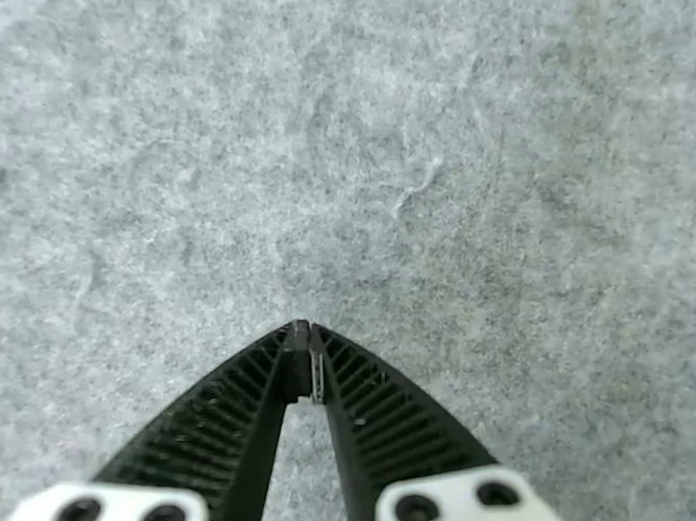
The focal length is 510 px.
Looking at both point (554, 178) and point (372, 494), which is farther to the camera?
point (554, 178)

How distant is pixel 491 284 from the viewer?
0.460 ft

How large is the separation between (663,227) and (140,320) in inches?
5.62

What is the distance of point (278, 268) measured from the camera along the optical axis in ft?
0.440

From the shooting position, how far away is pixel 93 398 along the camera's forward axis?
132mm

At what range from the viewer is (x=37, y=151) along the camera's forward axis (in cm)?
12.7

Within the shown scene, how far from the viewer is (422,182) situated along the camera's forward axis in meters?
0.137

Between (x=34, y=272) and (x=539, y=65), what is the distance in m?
0.142

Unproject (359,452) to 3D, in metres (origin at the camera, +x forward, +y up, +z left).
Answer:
(0.086, -0.032, -0.002)

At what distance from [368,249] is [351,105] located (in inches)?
1.50

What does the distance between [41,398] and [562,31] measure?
0.167 m

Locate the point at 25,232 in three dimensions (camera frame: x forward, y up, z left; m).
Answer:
(0.128, 0.007, 0.082)

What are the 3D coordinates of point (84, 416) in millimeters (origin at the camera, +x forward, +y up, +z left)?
(132, -40, 68)

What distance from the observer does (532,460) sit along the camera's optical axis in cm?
14.4

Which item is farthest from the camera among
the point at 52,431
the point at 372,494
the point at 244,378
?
the point at 52,431

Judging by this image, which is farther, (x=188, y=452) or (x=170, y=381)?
(x=170, y=381)

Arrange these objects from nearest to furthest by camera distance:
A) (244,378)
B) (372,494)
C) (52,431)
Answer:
(372,494), (244,378), (52,431)

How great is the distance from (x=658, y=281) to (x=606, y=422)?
0.041 m

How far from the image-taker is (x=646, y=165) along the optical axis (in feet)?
0.467

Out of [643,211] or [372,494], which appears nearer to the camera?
[372,494]

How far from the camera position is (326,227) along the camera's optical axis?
135 mm

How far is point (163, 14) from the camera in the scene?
0.422ft

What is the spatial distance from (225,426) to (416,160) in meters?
0.083
